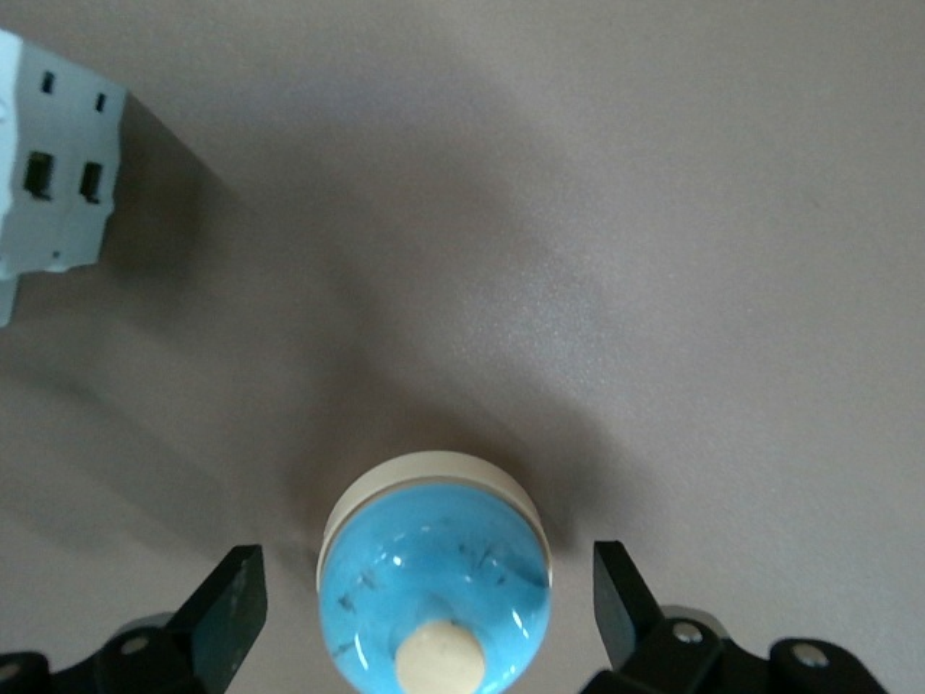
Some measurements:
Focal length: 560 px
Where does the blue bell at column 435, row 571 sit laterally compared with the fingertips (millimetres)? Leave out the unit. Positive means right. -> 4
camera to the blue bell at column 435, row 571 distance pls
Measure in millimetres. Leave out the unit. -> 122
